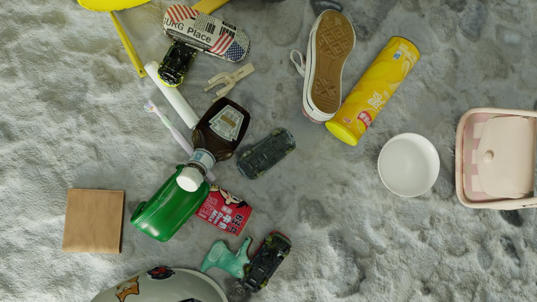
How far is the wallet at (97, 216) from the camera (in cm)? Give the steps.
Edges: (93, 189), (93, 252)
True size ≈ 11.4 cm
Apparent size = 252 - 189 = 63 px
Focal length ≈ 380 px
Depth = focal length * true size / apparent size = 380 * 11.4 / 63 = 68.8 cm
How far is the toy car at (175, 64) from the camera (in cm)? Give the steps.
Edges: (186, 45), (164, 84)
True size ≈ 8.2 cm
Apparent size = sqrt((186 - 164)^2 + (84 - 45)^2) = 45 px
Depth = focal length * true size / apparent size = 380 * 8.2 / 45 = 69.2 cm
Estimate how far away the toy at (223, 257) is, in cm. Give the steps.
Edges: (202, 262), (249, 262)
True size ≈ 8.6 cm
Apparent size = 249 - 202 = 47 px
Depth = focal length * true size / apparent size = 380 * 8.6 / 47 = 69.5 cm
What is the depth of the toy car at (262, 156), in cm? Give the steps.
Edges: (240, 172), (291, 134)
True size ≈ 12.0 cm
Apparent size = sqrt((291 - 240)^2 + (172 - 134)^2) = 64 px
Depth = focal length * true size / apparent size = 380 * 12.0 / 64 = 71.2 cm
